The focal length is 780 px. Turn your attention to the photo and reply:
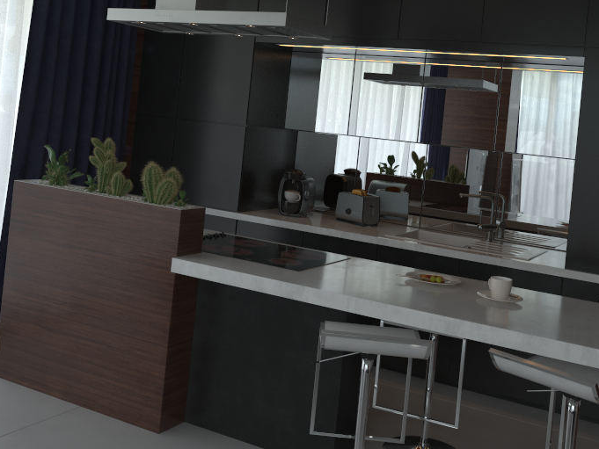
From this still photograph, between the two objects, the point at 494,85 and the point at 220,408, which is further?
the point at 494,85

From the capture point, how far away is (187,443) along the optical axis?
3436 mm

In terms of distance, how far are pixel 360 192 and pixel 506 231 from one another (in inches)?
37.2

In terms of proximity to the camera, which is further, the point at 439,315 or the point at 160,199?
the point at 160,199

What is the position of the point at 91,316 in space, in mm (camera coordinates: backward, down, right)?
(-3655, 411, -942)

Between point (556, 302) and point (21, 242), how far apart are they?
249 cm

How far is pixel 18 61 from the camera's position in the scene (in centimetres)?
456

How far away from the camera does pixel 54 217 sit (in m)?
3.74

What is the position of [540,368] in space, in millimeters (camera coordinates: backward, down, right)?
(-2497, 446, 754)

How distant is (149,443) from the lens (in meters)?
3.40

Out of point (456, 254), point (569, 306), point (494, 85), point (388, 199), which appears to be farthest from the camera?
point (388, 199)

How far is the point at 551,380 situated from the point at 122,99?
3.73 meters

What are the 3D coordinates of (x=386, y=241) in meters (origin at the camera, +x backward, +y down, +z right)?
(-4.53, 0.09, 0.50)

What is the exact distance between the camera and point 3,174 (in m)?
4.67

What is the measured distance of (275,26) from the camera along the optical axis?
11.1ft

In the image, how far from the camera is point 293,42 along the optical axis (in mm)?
4773

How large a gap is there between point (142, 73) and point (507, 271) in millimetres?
2812

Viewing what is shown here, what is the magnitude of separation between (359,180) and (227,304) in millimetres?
2100

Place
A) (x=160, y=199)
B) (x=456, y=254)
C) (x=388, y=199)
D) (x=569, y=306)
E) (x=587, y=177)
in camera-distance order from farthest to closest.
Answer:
(x=388, y=199), (x=456, y=254), (x=587, y=177), (x=160, y=199), (x=569, y=306)

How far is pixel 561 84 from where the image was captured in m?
4.45

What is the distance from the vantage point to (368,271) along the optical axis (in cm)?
350

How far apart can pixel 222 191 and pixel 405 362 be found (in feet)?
5.19

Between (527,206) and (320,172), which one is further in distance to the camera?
(320,172)
